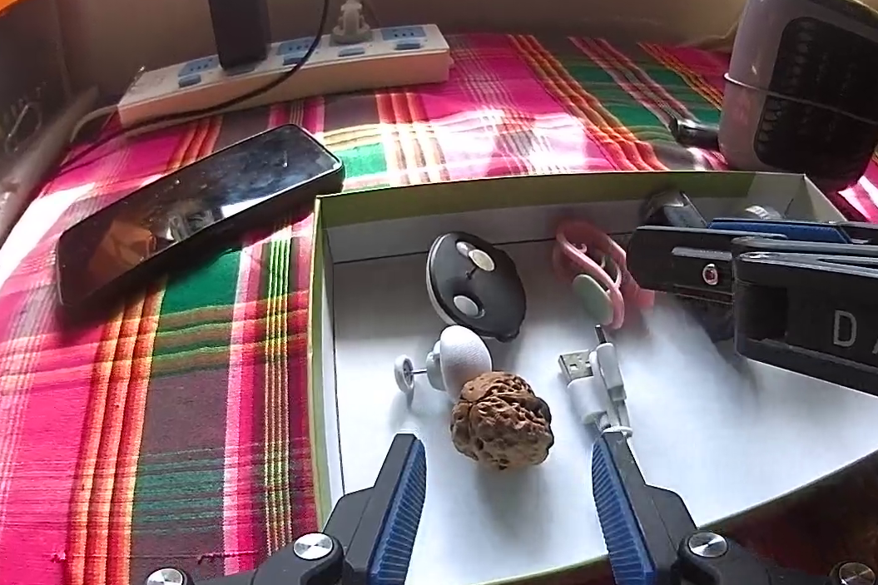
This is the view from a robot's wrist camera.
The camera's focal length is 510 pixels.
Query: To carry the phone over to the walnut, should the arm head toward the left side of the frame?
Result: no
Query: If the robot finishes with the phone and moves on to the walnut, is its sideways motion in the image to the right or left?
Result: right
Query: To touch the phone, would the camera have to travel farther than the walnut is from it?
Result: yes
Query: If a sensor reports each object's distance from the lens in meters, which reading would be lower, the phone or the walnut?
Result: the walnut
